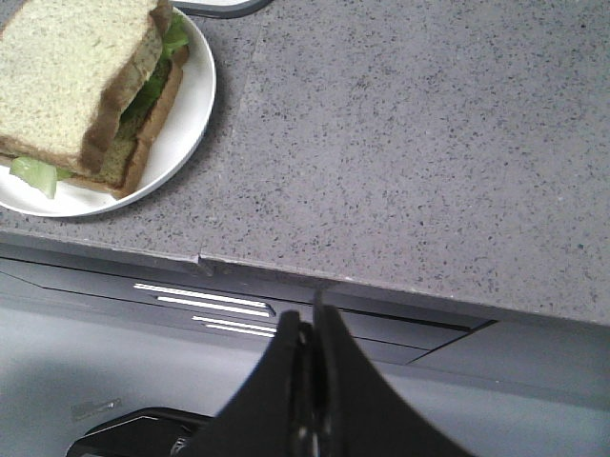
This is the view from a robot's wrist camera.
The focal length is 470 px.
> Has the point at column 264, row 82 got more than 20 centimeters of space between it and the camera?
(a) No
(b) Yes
b
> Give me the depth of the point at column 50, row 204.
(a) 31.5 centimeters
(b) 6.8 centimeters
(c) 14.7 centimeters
a
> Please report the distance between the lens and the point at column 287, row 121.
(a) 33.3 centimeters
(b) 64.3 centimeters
a
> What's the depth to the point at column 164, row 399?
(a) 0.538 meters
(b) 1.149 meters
b
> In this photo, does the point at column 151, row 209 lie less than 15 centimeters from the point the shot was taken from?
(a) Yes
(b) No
b
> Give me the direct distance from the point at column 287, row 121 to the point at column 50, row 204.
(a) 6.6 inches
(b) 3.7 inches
a
